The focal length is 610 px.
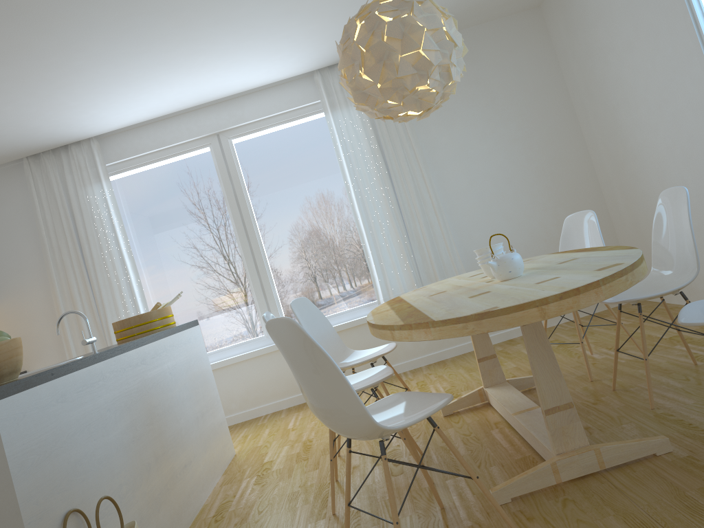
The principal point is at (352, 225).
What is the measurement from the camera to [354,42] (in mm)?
2844

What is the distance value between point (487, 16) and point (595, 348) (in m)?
2.91

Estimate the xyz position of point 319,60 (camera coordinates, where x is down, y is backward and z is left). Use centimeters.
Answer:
(-137, -506, 27)

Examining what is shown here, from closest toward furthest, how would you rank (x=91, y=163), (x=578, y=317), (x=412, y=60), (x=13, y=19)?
1. (x=412, y=60)
2. (x=13, y=19)
3. (x=578, y=317)
4. (x=91, y=163)

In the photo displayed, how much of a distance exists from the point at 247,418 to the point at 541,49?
4.10 meters

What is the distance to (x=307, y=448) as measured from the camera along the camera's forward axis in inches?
147

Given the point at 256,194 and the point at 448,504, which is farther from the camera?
the point at 256,194

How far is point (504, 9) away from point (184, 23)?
2830mm

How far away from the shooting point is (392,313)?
2.77 m

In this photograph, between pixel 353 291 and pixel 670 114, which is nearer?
pixel 670 114

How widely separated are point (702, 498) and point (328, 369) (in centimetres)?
121

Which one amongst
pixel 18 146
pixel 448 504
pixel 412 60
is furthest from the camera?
pixel 18 146

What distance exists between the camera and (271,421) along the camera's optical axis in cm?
484

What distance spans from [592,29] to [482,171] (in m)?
1.41

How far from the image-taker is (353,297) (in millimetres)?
5322

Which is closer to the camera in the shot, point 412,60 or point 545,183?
point 412,60

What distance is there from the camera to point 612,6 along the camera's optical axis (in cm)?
423

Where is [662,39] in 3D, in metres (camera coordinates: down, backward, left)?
(-1.16, -3.79, -1.93)

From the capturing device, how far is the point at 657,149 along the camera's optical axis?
4215mm

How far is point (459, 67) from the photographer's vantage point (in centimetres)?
292

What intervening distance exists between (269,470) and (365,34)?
2464mm

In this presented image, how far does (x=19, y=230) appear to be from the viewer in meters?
5.28

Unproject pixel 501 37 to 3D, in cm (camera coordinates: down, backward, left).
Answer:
(-166, -537, -132)
